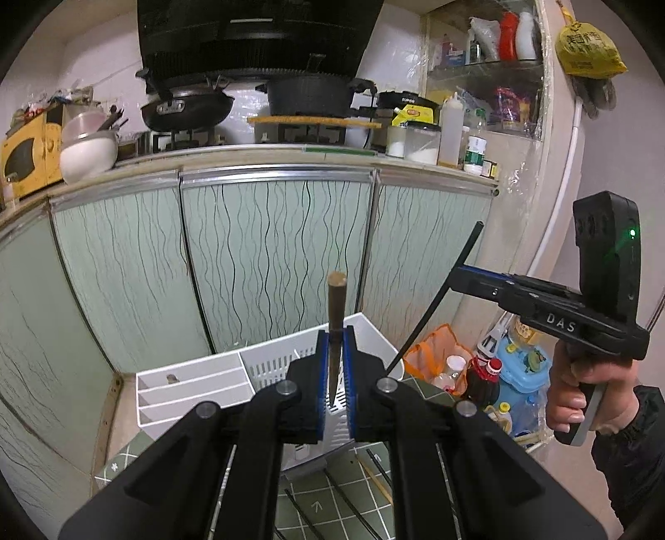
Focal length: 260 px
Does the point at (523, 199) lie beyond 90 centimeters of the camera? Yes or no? No
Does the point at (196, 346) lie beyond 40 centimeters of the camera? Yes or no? Yes
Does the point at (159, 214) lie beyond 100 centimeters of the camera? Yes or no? No
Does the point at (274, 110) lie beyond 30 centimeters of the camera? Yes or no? Yes
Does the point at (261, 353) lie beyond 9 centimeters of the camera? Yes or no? Yes
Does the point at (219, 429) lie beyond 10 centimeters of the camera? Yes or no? No
